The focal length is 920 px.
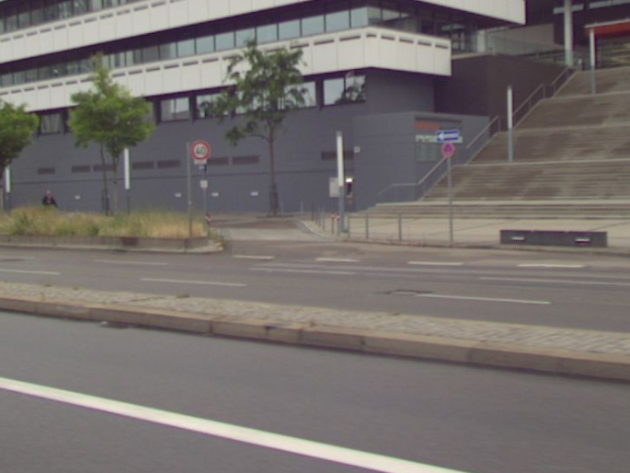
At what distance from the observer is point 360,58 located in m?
48.2

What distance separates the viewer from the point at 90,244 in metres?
30.7

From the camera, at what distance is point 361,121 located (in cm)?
4851

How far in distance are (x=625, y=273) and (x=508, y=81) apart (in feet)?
126

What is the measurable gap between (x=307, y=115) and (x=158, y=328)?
43066 millimetres

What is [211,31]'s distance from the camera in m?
59.8

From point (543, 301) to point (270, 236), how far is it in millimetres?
21028

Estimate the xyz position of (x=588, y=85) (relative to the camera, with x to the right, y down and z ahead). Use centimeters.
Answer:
(1716, -929, 5797)

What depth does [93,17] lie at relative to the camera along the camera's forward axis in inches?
2514

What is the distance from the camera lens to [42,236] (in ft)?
110

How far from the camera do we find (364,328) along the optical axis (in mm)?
9001

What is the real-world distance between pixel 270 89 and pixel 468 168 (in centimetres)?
1101

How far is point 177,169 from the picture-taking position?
2377 inches

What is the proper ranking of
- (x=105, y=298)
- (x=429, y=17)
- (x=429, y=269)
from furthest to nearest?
(x=429, y=17) > (x=429, y=269) > (x=105, y=298)

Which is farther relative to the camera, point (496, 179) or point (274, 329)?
point (496, 179)

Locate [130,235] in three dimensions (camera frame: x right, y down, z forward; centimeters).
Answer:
(-616, -4, 3023)

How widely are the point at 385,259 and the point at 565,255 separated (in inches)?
170

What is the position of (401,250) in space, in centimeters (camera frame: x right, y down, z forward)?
(233, 36, 2501)

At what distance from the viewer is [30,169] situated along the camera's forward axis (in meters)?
71.3

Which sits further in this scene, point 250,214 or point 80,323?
point 250,214

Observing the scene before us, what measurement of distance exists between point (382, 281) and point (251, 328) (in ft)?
21.9

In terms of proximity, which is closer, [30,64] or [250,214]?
[250,214]

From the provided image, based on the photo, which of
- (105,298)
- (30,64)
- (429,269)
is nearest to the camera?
(105,298)
